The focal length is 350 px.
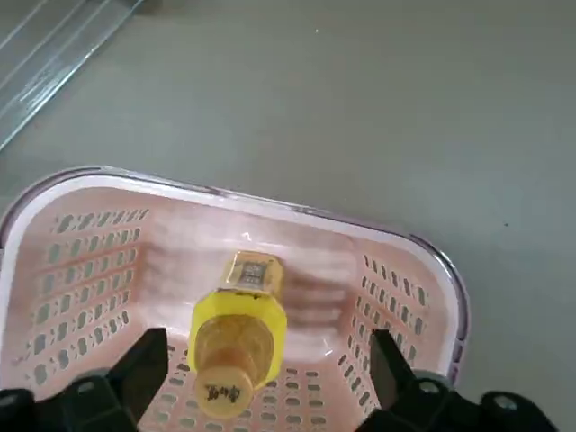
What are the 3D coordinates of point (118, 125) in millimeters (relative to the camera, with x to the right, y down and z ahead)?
(-182, -102, 370)

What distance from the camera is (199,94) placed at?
0.370 metres

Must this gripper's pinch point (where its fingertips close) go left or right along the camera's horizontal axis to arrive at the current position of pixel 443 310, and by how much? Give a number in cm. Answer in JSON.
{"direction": "right", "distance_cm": 10.8}

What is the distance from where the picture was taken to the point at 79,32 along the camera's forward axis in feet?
1.165

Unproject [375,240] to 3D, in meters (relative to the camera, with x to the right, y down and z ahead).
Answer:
(0.054, 0.012, 0.219)

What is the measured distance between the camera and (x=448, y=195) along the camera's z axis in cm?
39.3

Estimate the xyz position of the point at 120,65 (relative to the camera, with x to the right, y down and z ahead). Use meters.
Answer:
(-0.178, -0.164, 0.364)

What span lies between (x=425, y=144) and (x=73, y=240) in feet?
1.150

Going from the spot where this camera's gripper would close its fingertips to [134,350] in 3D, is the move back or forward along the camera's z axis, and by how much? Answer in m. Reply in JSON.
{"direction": "back", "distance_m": 0.036}

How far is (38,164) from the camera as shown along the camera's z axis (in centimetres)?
37.0

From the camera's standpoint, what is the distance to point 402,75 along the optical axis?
1.239ft

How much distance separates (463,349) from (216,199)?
18.5 cm

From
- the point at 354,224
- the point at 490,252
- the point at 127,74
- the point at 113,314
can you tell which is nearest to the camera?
the point at 354,224

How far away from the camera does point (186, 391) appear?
0.312 m

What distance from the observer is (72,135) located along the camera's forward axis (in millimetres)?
369

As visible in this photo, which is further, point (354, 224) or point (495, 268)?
point (495, 268)

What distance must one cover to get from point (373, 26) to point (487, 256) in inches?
11.31

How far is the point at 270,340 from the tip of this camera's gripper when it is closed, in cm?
4.9

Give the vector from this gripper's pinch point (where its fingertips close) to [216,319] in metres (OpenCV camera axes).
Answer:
(-0.034, 0.007, 0.047)

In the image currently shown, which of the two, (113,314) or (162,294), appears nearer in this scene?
(113,314)

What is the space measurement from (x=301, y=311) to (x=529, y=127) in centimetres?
33.0

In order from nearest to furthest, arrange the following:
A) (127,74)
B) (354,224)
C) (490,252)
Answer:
(354,224), (127,74), (490,252)

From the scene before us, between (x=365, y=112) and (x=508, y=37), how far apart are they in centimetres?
17.7

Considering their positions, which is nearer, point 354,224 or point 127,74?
point 354,224

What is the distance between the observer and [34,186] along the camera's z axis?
20.6 cm

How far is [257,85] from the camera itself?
0.372 m

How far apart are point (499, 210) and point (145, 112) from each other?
40.8 cm
